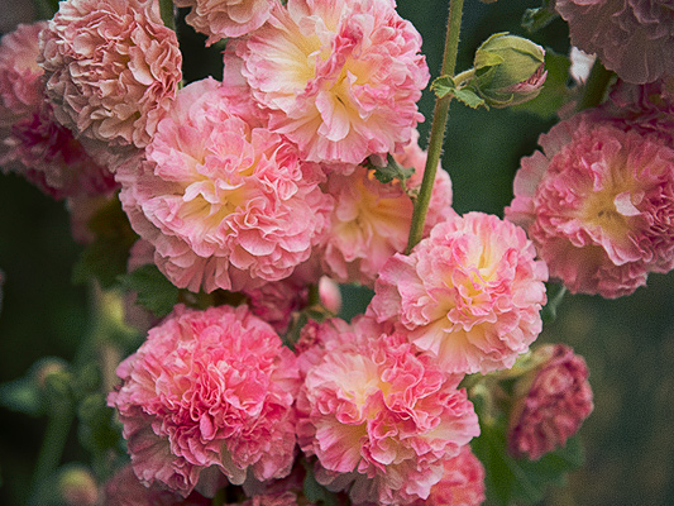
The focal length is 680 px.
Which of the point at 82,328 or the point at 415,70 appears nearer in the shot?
the point at 415,70

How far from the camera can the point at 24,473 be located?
3.28 ft

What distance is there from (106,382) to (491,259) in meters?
0.49

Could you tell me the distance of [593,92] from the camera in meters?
0.47

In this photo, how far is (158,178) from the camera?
39 centimetres

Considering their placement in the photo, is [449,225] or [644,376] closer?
[449,225]

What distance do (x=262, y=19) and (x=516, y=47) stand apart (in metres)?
0.14

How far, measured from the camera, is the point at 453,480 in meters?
0.46

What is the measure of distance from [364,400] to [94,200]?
1.09ft

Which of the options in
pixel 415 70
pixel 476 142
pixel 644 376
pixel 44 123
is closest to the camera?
pixel 415 70

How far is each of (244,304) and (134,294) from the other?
201 mm

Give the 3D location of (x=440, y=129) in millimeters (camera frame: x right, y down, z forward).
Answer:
(62, -73, 407)

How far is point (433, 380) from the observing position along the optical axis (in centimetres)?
39

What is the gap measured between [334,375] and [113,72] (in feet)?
0.71

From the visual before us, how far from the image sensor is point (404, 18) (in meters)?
0.39

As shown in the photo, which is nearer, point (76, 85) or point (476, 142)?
point (76, 85)

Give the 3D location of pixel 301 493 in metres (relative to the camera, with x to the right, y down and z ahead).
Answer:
(-0.02, 0.16, 0.45)

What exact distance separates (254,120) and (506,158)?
1.43 feet

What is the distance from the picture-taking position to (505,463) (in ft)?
2.02

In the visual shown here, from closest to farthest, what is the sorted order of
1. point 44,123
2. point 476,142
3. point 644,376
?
point 44,123, point 476,142, point 644,376

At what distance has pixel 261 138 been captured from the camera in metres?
0.38

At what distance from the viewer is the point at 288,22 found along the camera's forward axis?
15.2 inches

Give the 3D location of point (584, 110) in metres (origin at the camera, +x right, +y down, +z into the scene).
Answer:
(0.16, -0.09, 0.46)
